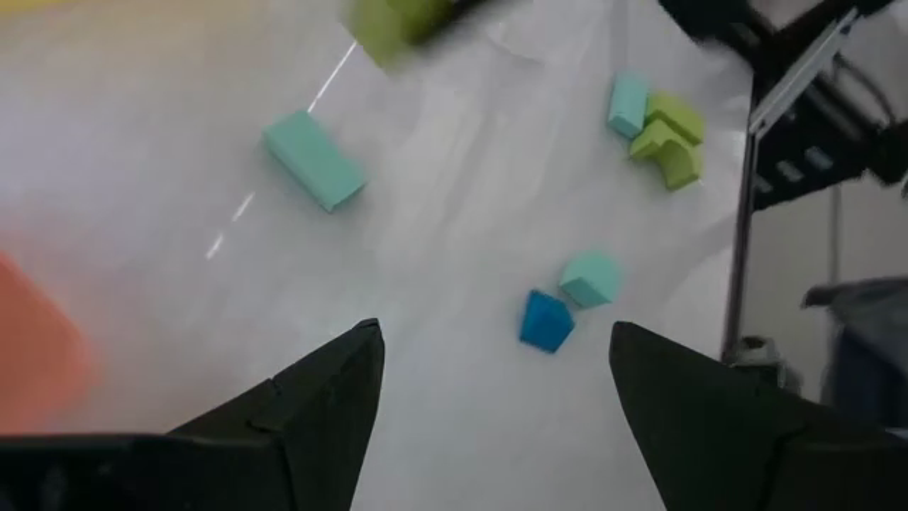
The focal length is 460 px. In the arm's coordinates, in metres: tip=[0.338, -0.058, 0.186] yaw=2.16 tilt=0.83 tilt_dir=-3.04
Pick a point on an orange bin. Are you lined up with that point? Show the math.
Orange bin: at (46, 368)
Going straight down, the gripper lands at: (332, 393)
Offset right in the image ≈ -0.130 m
Offset up in the image ≈ 0.006 m
Image right, in the arm's axes = (cos(yaw), sin(yaw)) = (cos(2.16), sin(2.16)) = (-0.556, 0.831)
Image up, in the arm's axes = (-sin(yaw), cos(yaw)) = (-0.831, -0.556)
Move = offset right * image right + offset up * image up = -0.130 * (-0.556, 0.831) + 0.006 * (-0.831, -0.556) = (0.067, -0.111) m
Target = tip + move = (0.338, -0.058) + (0.067, -0.111) = (0.405, -0.169) m
Length of the move = sqrt(0.067^2 + (-0.111)^2) = 0.130 m
Lined up (within 0.02 m)? 0.130 >= 0.02, so no
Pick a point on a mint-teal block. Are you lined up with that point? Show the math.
Mint-teal block: at (301, 146)
Going straight down, the gripper lands at: (332, 393)
Offset right in the image ≈ -0.036 m
Offset up in the image ≈ 0.136 m
Image right, in the arm's axes = (cos(yaw), sin(yaw)) = (cos(2.16), sin(2.16)) = (-0.556, 0.831)
Image up, in the arm's axes = (-sin(yaw), cos(yaw)) = (-0.831, -0.556)
Move = offset right * image right + offset up * image up = -0.036 * (-0.556, 0.831) + 0.136 * (-0.831, -0.556) = (-0.093, -0.106) m
Target = tip + move = (0.338, -0.058) + (-0.093, -0.106) = (0.245, -0.164) m
Length of the move = sqrt((-0.093)^2 + (-0.106)^2) = 0.141 m
Lined up (within 0.02 m)? 0.141 >= 0.02, so no
